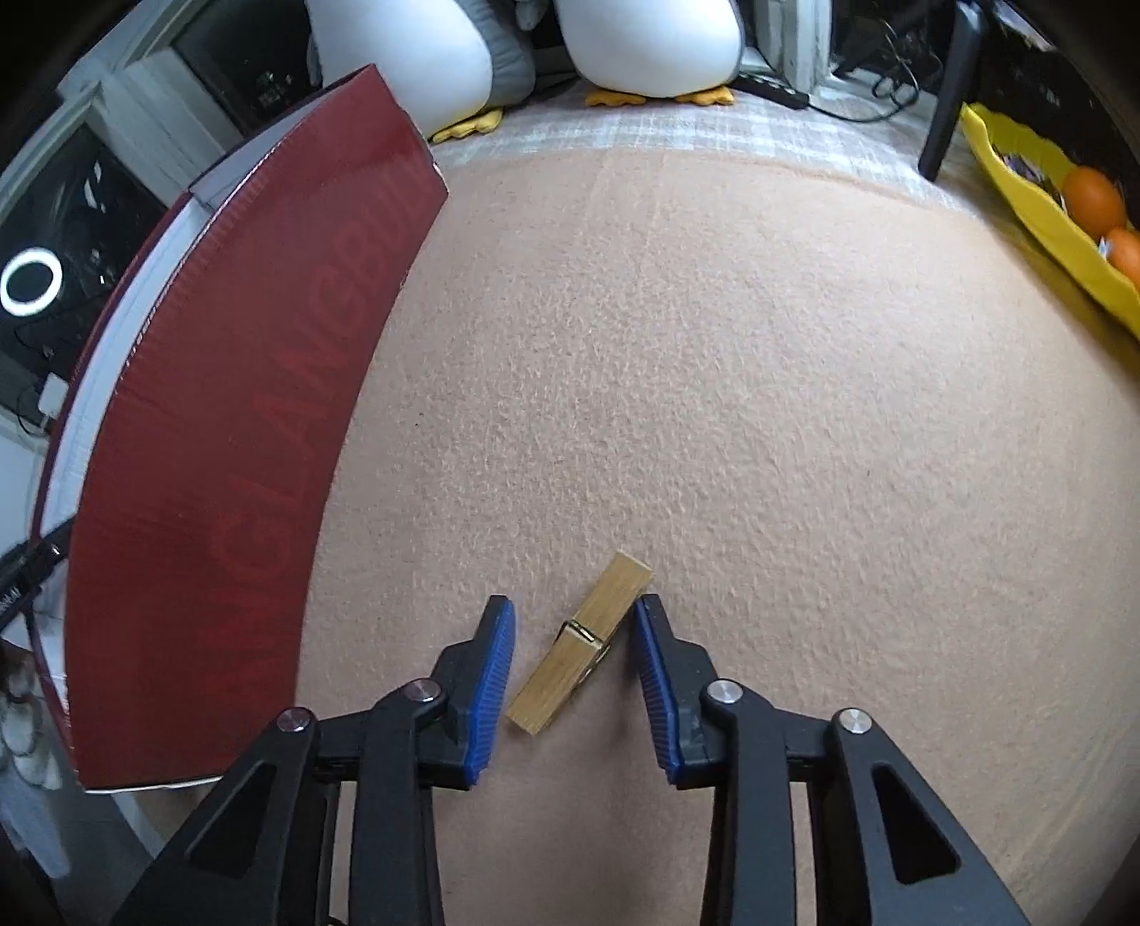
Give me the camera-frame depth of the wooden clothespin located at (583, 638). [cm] That's 11.7 centimetres.
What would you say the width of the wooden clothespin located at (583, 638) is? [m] Approximately 0.014 metres.
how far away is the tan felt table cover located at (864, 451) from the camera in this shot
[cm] Depth: 12.5 centimetres.
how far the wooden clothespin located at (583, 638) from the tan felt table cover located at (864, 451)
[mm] Close to 111 millimetres.
